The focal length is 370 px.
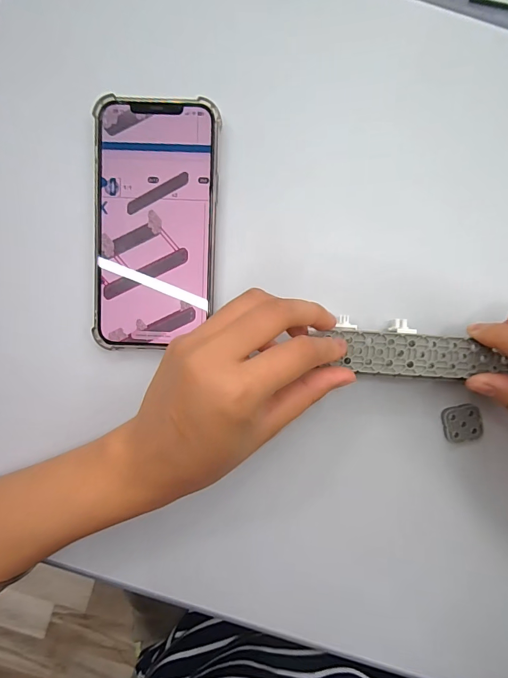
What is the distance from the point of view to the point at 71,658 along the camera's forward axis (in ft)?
3.234

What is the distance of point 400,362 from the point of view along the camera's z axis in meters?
0.226

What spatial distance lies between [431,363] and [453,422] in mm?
64

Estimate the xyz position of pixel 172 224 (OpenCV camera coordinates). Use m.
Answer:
(-0.054, -0.076, 0.247)

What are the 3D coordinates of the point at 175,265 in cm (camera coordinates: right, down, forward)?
(-5.2, -4.9, 25.1)

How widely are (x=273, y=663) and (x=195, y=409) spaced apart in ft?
0.810

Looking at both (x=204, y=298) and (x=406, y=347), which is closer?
(x=406, y=347)

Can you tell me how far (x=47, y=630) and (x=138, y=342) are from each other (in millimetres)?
1071

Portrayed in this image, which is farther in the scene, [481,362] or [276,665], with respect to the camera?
[276,665]

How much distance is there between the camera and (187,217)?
24.5cm

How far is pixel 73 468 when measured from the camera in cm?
21.2

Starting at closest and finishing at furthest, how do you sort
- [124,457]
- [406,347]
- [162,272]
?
1. [124,457]
2. [406,347]
3. [162,272]

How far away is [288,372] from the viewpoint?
0.178 metres

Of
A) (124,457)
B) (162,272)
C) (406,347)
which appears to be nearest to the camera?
(124,457)

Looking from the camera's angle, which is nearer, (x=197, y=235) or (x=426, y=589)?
(x=197, y=235)

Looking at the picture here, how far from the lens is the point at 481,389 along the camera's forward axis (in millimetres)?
220

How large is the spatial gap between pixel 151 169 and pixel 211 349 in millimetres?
144

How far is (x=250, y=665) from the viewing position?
0.922 feet

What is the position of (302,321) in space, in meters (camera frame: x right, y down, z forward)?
(0.026, -0.009, 0.199)

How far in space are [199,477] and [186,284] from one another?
0.405ft

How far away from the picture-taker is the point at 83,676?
100.0cm

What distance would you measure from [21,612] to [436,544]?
1.053m

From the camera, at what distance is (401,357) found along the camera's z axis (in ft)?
0.742
